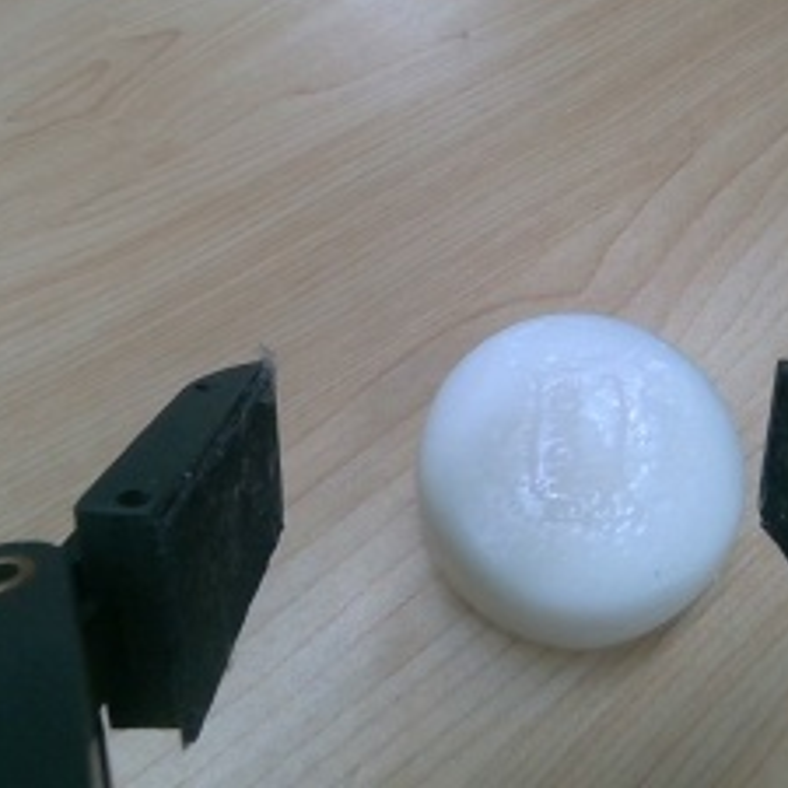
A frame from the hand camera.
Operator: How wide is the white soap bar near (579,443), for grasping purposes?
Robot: 60 mm
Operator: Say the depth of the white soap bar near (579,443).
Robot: 144 mm
